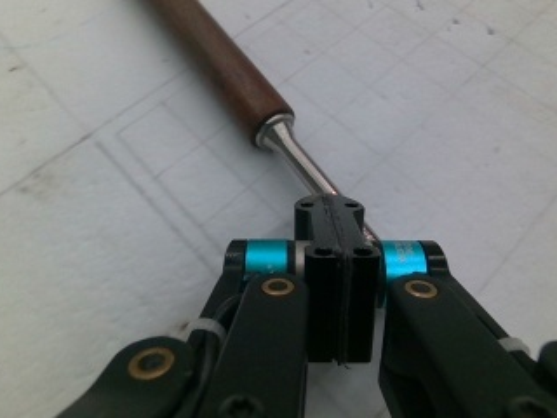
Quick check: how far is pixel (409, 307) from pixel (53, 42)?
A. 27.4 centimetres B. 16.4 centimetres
B.

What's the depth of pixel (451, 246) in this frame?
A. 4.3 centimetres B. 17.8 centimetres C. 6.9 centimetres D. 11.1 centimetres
D.

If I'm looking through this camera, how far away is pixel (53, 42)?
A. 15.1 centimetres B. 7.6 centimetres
A.

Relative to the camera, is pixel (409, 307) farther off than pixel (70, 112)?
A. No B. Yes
A.

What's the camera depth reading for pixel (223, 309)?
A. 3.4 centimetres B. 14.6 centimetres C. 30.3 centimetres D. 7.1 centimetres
D.

